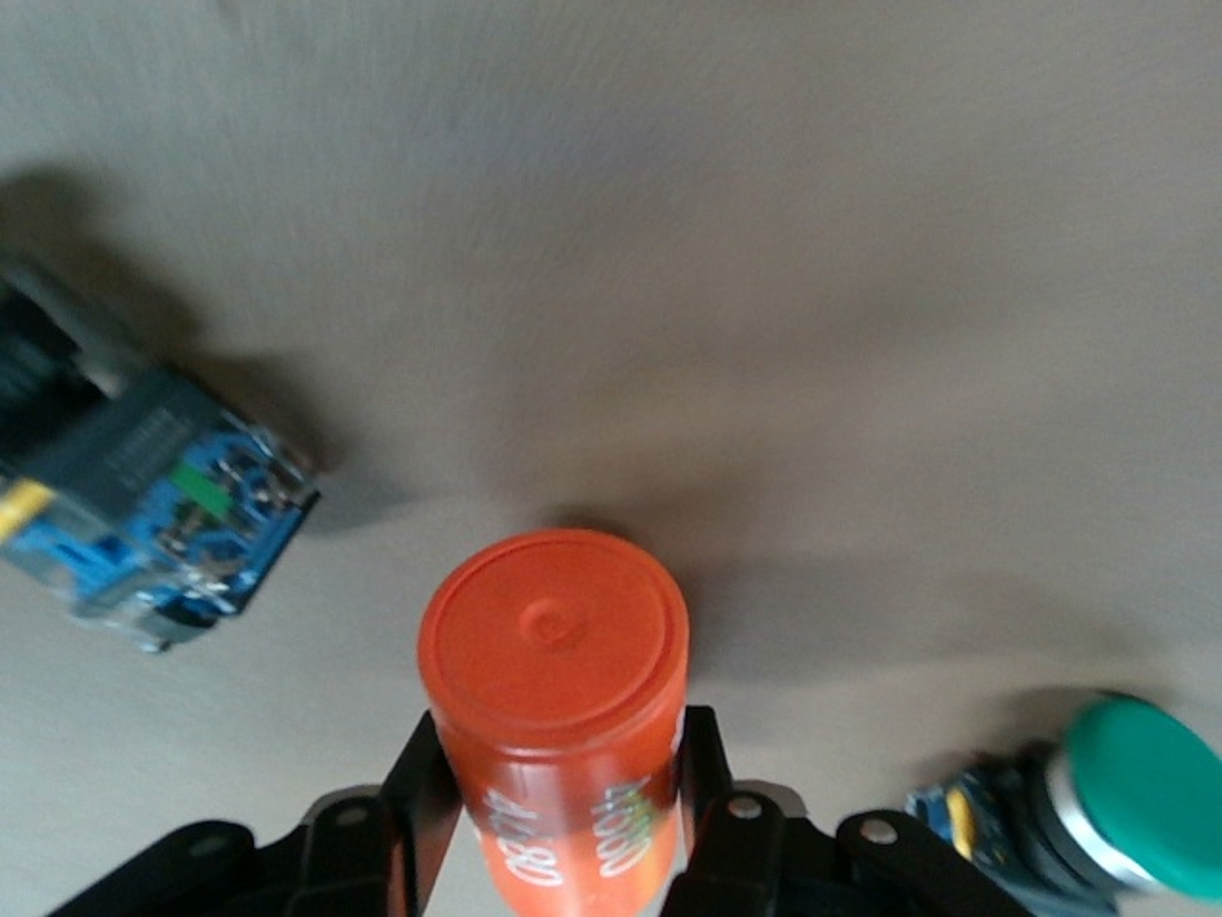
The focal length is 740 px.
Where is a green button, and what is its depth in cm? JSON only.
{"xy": [1148, 774], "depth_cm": 14.3}
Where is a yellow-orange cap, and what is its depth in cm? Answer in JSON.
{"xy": [554, 639], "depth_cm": 12.1}
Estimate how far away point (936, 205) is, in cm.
9.9
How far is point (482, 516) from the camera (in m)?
0.15
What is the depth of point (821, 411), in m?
0.12
